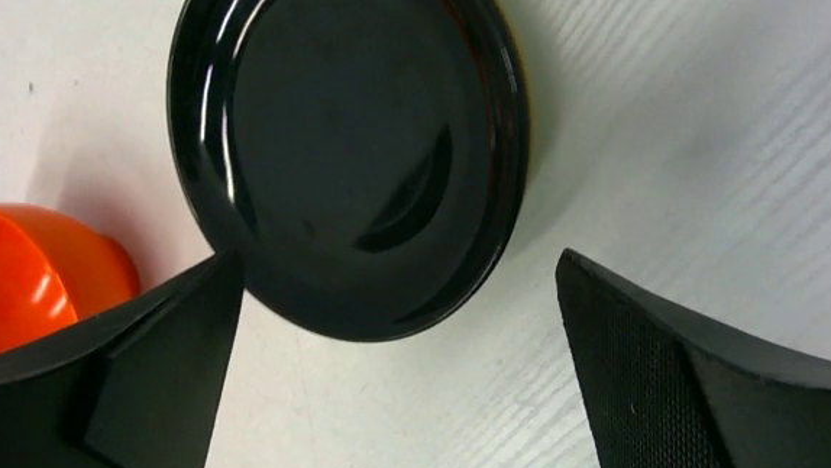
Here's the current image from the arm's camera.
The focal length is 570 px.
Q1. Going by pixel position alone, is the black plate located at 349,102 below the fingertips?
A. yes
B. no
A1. B

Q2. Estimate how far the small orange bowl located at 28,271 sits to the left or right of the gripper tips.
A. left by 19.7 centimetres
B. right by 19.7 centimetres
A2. A

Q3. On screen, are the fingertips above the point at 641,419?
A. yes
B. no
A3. A

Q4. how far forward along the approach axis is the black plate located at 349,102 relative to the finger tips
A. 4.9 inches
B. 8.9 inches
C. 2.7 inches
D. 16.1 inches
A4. C

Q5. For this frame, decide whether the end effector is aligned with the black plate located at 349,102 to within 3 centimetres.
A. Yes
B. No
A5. A

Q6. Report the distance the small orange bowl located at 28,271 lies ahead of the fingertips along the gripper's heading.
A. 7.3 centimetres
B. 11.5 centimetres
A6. A

